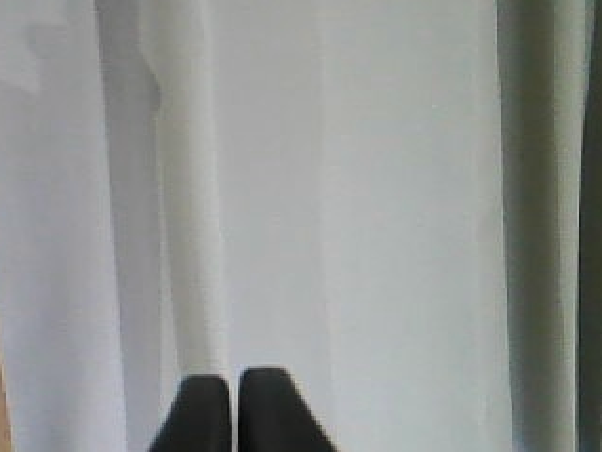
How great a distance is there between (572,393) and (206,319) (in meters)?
0.351

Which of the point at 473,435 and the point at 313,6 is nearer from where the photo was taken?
the point at 313,6

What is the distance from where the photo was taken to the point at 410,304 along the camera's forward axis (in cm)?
76.4

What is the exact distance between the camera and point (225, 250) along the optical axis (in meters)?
0.696

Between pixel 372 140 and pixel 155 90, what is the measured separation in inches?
6.76

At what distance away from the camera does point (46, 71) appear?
2.390ft

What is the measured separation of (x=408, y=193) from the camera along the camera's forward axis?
74.5cm

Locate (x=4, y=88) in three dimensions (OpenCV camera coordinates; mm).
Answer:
(-232, -108, 728)

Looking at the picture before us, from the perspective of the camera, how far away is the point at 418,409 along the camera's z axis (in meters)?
0.827

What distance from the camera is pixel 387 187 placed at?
744 mm

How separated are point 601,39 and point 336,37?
0.810 ft

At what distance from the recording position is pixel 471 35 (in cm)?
71.2

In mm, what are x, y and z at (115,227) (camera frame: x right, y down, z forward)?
(-152, 2, 768)

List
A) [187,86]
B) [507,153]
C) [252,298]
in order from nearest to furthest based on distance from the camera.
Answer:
[187,86], [252,298], [507,153]

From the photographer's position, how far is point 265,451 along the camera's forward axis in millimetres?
98

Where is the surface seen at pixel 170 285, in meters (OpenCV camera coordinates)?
(-0.104, 0.048, 0.755)

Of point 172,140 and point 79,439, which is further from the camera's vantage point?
point 79,439

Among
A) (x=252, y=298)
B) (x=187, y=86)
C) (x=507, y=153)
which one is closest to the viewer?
(x=187, y=86)

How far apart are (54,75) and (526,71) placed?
0.388m

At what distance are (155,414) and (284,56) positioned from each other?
0.321 metres

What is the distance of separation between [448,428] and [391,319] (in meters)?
0.126

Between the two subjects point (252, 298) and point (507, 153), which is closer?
point (252, 298)

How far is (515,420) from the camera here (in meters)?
0.871
